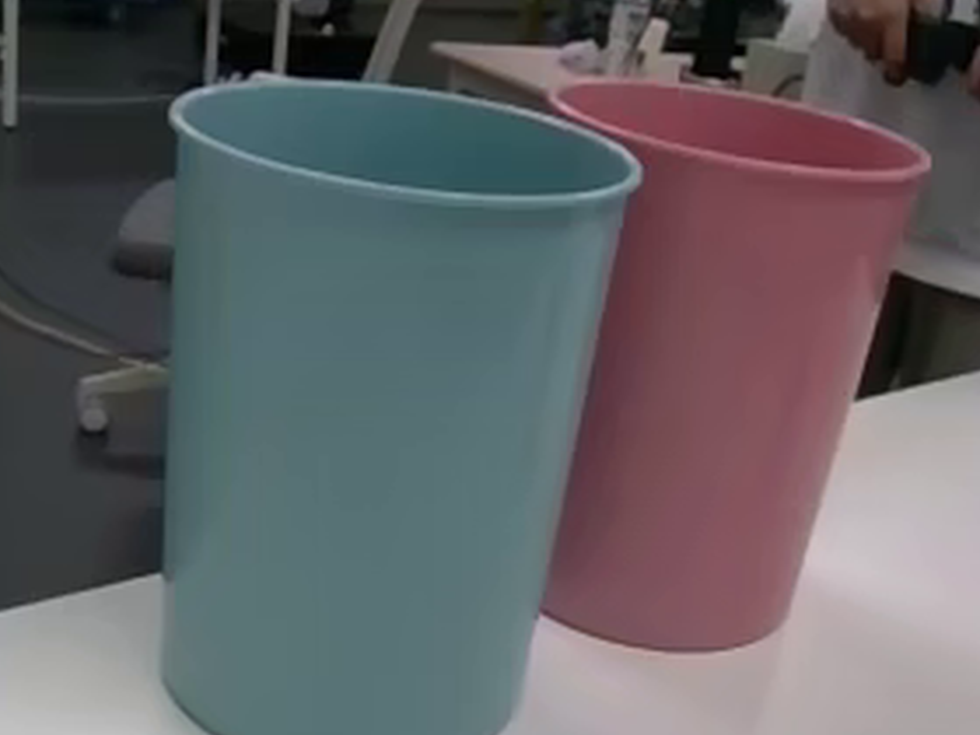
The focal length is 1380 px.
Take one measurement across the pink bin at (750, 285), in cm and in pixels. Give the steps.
True span: about 23.3 cm
Edges: (732, 647), (744, 101)
Span in pixels = sqrt((744 - 732)^2 + (647 - 101)^2) = 546 px
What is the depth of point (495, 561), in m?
0.438
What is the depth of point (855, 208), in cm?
47.6
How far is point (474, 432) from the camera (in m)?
0.402
